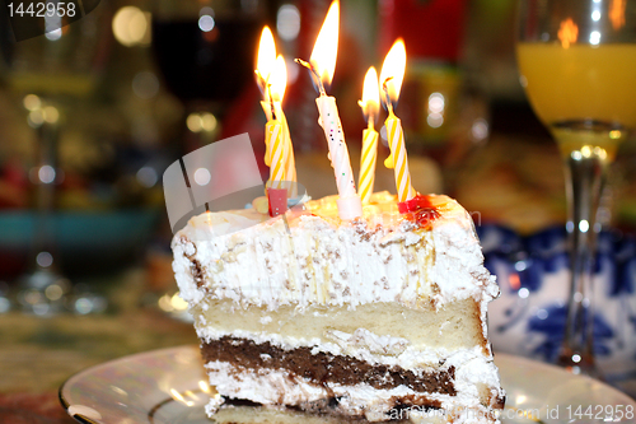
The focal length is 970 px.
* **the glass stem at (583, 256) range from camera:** 39 centimeters
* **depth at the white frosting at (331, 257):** 31 centimeters
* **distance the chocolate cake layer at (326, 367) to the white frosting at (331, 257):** 4 centimeters
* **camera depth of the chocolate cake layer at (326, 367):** 32 centimeters
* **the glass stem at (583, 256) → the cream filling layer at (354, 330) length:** 12 centimeters
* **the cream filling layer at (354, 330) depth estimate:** 32 centimeters
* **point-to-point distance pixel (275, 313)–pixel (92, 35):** 22 centimeters
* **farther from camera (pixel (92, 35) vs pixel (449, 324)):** Pixel (92, 35)
